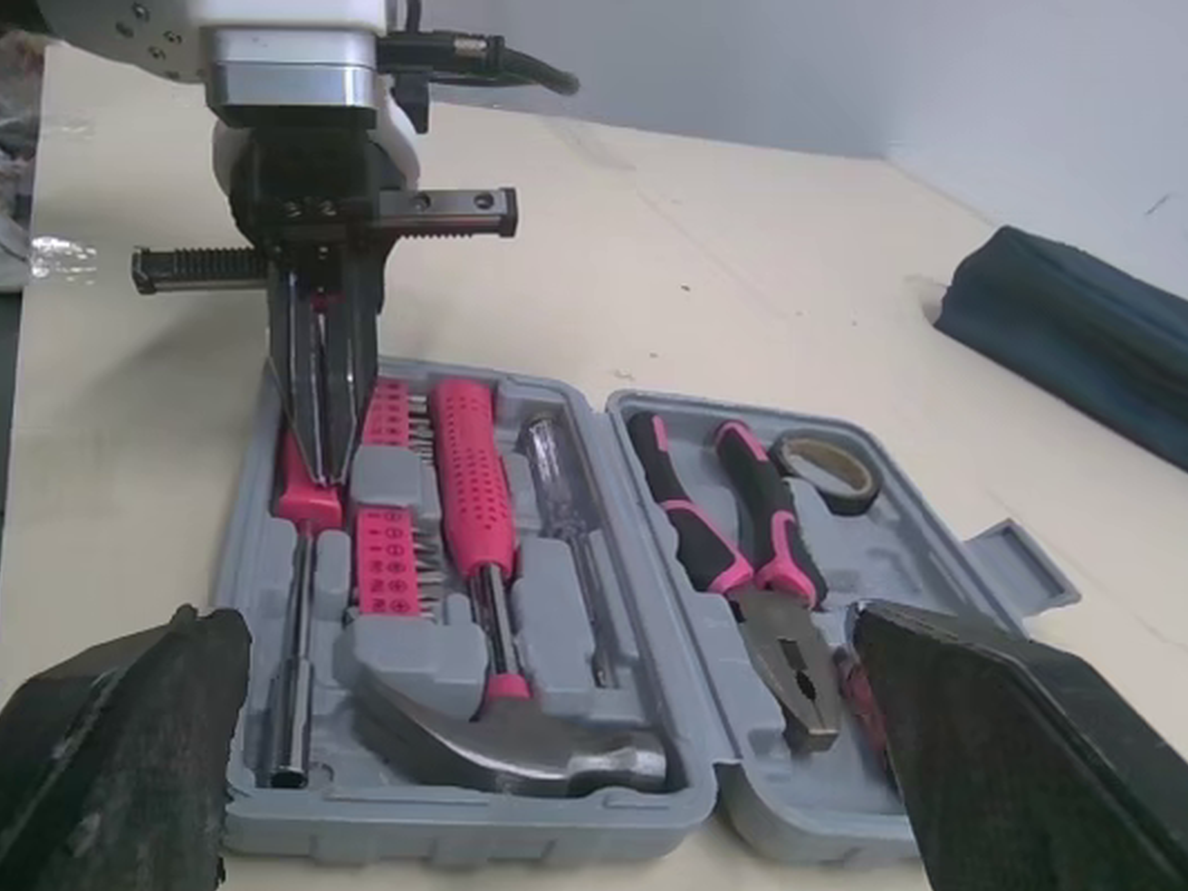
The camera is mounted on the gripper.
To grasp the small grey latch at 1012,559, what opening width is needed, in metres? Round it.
0.02 m.
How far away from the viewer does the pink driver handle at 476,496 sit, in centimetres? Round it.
28 cm.
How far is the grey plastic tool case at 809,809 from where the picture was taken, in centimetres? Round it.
22 cm.
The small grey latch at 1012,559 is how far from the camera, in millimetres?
310 mm.
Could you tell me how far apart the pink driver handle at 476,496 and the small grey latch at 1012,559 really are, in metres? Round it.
0.19 m.
